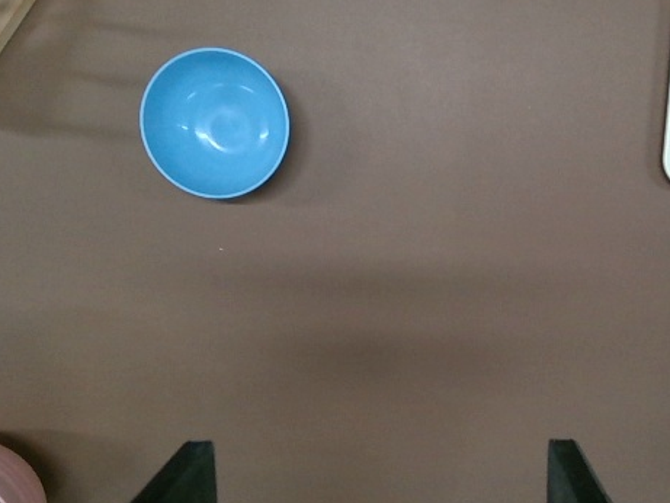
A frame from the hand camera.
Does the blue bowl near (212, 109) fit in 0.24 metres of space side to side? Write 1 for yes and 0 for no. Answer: 1
